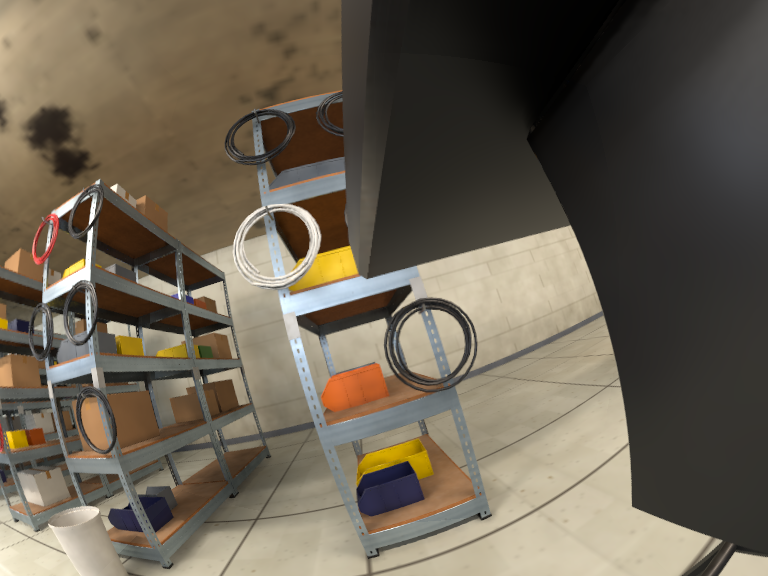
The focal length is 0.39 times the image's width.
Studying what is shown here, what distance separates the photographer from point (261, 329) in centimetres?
353.7

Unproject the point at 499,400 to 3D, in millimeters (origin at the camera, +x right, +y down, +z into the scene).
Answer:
(951, 926, 2220)

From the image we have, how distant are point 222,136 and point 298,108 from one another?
51.27 inches

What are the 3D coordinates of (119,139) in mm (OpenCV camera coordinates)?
(-1963, -1102, 1402)

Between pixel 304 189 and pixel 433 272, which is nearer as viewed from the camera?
pixel 304 189

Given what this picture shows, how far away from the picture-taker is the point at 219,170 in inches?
90.34

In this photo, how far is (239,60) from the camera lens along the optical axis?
1.351 meters

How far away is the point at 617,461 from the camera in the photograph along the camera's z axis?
0.747 meters

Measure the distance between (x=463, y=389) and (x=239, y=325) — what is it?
9.325 ft

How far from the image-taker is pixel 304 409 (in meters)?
3.369

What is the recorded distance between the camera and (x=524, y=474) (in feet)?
3.289

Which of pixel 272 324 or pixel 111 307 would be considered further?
pixel 272 324

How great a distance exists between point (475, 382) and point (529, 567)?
2.864 metres

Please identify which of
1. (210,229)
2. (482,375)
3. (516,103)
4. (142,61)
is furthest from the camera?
(482,375)

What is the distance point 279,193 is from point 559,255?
4.473m

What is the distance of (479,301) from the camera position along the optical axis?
12.699ft

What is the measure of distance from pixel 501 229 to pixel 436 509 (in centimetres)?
108.1

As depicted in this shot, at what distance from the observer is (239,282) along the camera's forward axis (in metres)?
3.641

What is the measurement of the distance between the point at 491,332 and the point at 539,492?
3.088 m

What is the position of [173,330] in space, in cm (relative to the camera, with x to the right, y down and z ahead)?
(-184.0, 37.1, 215.0)

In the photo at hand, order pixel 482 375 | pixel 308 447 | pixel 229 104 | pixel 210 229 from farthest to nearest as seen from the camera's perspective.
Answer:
pixel 482 375 → pixel 210 229 → pixel 308 447 → pixel 229 104

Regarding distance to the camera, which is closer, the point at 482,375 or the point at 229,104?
the point at 229,104

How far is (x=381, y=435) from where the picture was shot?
2.328m
